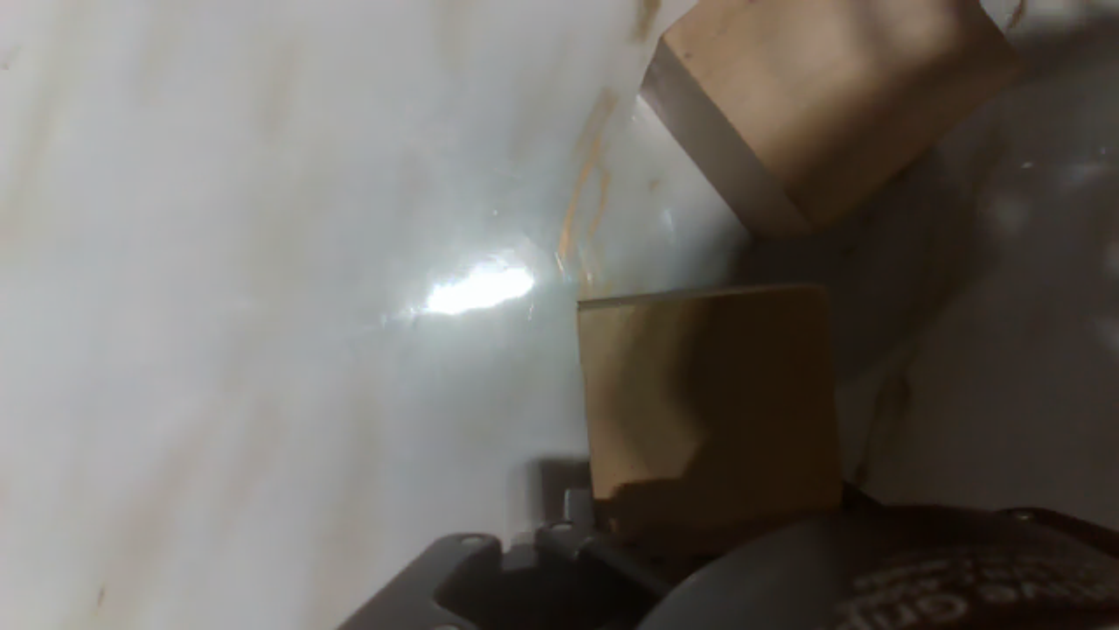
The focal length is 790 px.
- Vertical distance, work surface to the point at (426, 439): 0mm
